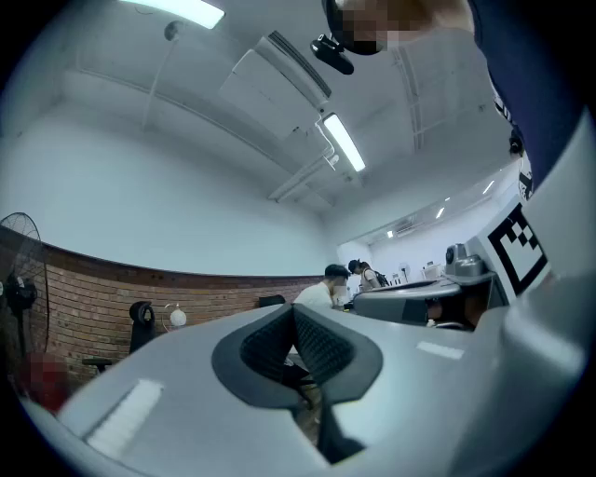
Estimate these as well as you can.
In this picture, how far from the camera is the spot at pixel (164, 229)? 41.6 in
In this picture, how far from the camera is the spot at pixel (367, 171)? 118.9 in
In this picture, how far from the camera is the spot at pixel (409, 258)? 207.6 in
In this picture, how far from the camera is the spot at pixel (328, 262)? 130.3 in
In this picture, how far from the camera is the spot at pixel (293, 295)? 88.0 in
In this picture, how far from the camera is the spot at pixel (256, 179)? 93.0 in
